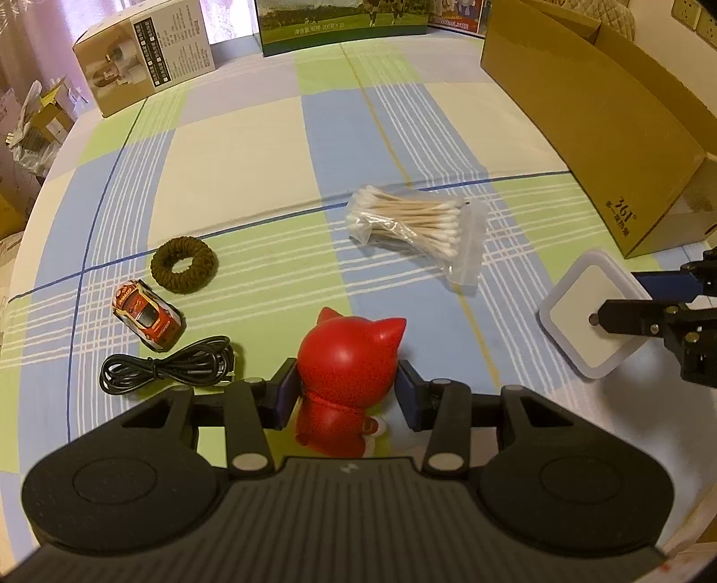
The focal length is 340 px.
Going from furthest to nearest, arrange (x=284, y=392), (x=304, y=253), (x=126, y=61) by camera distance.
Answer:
(x=126, y=61), (x=304, y=253), (x=284, y=392)

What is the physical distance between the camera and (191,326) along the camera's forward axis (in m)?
0.20

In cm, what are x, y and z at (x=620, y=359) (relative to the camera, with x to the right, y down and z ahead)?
(15.2, 4.2, 13.8)

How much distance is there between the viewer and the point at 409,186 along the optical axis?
0.834 feet

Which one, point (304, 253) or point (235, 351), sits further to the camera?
point (304, 253)

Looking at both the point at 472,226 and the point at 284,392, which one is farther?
the point at 472,226

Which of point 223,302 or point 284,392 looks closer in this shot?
point 284,392

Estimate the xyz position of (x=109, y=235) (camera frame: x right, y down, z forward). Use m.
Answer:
(-0.213, -0.044, 0.240)

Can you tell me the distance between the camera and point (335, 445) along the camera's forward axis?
12.8 centimetres

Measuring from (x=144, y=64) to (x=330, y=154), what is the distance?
1.038ft

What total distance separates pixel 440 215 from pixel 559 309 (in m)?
0.10

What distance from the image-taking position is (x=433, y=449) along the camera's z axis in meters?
0.07

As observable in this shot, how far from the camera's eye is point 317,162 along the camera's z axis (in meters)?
0.27

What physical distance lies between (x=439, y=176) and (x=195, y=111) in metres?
0.28

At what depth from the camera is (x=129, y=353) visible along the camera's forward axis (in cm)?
19.0

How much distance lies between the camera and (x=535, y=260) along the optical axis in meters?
0.22

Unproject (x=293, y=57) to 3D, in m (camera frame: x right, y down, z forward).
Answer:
(-0.076, -0.315, 0.380)

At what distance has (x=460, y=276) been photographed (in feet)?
0.69

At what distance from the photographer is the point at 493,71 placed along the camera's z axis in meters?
0.35

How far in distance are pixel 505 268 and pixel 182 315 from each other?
0.22 meters

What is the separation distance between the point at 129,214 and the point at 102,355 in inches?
5.22

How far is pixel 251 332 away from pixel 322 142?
182 mm

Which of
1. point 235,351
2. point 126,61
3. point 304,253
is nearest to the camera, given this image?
point 235,351
